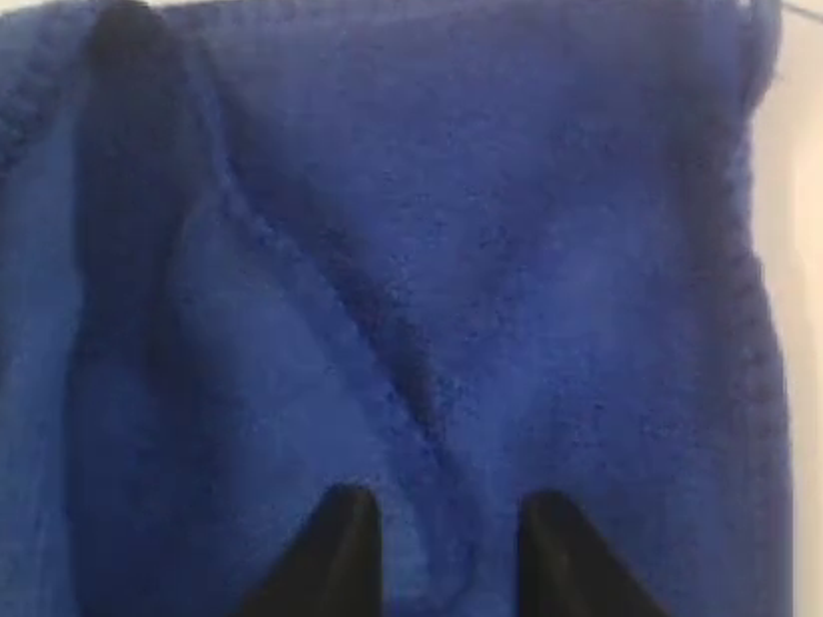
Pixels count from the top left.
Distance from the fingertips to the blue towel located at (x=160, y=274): 7 cm.
